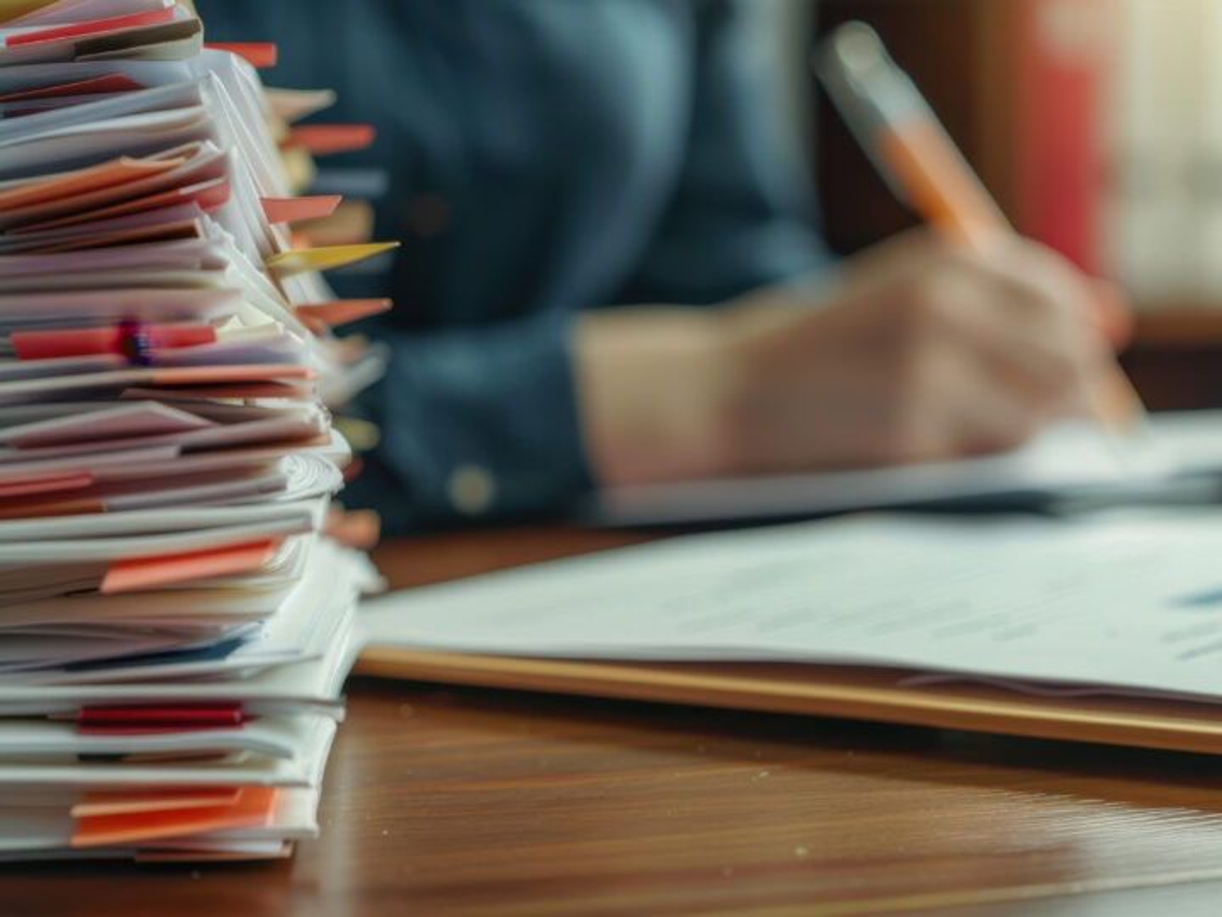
Please tell me the depth of the highlighted page marker at 323,257 as seen from the camera.
38.5 centimeters or so.
Need depth of the orange sticky tab at 179,821 from the camera.
Around 37.3 centimeters.
